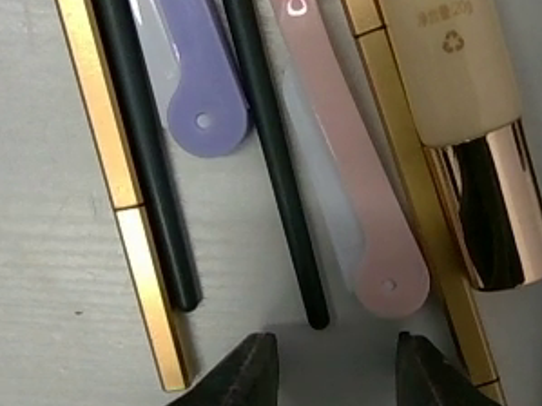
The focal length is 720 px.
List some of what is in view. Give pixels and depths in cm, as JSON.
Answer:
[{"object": "pink spatula", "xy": [323, 89], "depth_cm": 13.3}, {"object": "beige tube", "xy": [441, 17], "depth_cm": 11.7}, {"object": "gold pencil", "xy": [96, 89], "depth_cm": 13.6}, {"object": "thin black pencil", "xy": [251, 71], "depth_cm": 13.4}]

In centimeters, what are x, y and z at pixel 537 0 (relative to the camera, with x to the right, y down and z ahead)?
(4.8, -3.7, 12.8)

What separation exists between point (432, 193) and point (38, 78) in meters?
0.08

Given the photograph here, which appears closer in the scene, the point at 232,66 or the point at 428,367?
the point at 428,367

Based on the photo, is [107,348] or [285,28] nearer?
[285,28]

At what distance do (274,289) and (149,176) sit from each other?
33mm

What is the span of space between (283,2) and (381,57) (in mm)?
20

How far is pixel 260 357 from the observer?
0.12 meters

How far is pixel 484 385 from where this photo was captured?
142mm

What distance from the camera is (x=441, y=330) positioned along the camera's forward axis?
0.14m

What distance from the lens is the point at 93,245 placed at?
0.486ft

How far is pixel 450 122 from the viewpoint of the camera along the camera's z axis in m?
0.12

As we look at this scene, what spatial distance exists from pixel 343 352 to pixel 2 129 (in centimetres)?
8.1

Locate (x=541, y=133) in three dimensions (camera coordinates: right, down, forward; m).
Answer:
(0.051, -0.013, 0.133)

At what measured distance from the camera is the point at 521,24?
129 mm

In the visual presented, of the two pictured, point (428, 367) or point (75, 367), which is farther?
point (75, 367)

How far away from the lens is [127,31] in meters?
0.14

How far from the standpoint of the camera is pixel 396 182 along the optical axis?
0.14 metres
